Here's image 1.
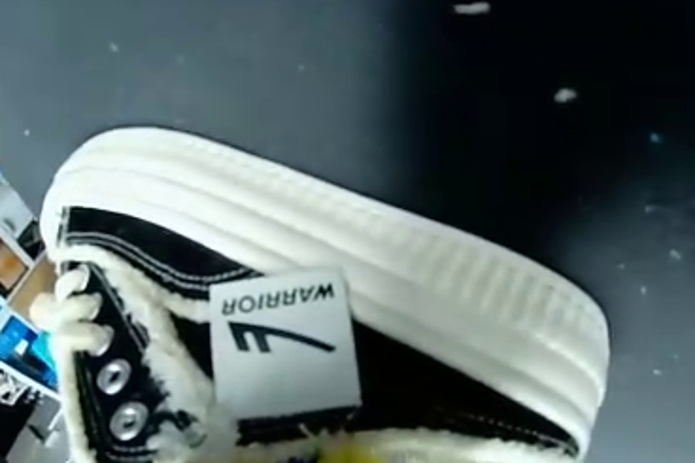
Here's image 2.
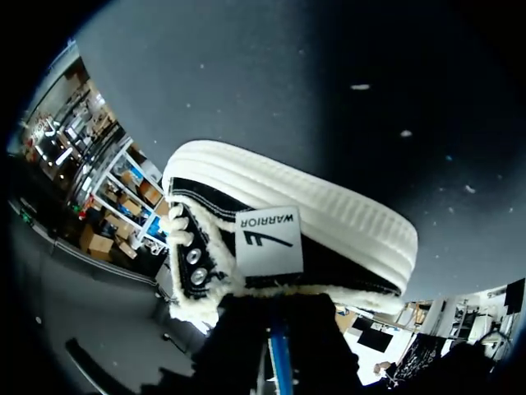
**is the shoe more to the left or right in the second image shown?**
Right.

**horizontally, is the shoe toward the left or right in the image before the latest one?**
Right.

